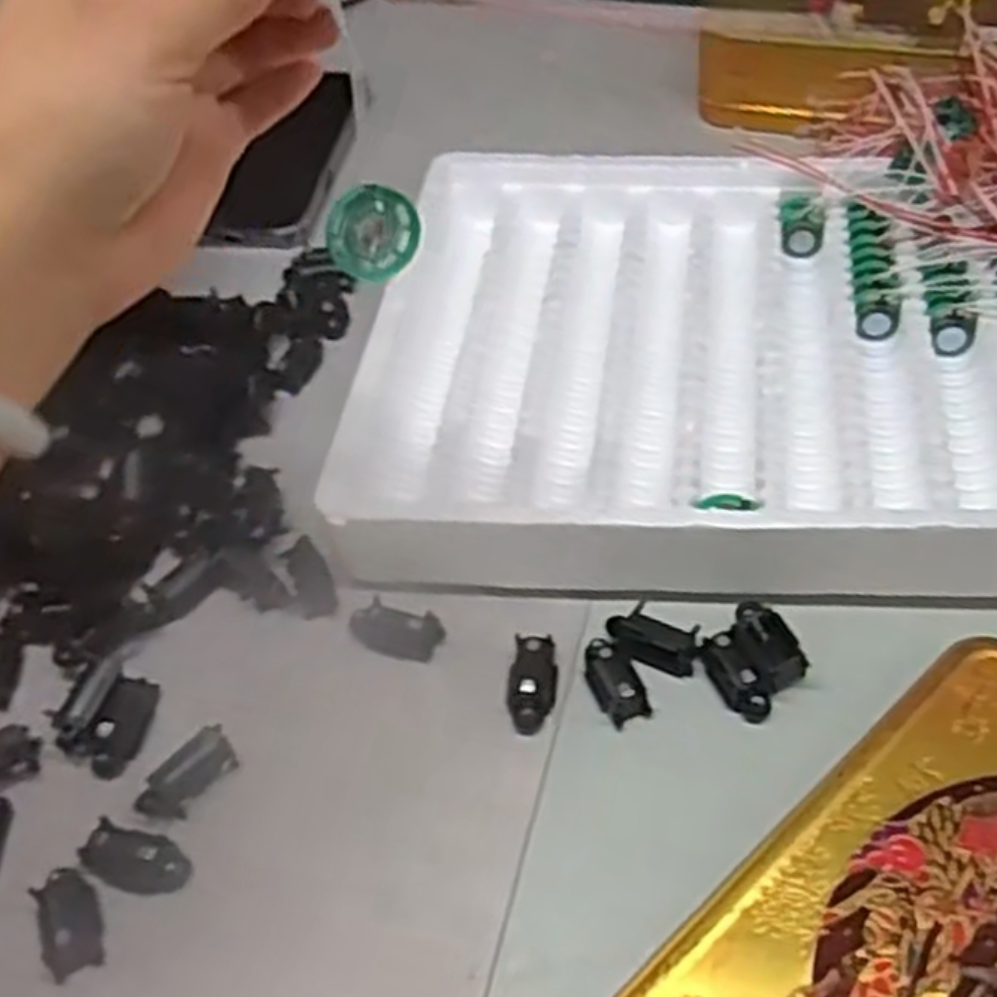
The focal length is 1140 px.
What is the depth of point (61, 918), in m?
0.35
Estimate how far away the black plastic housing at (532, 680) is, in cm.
40.8
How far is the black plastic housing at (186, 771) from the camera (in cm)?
38.9
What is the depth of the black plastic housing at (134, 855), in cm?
37.2
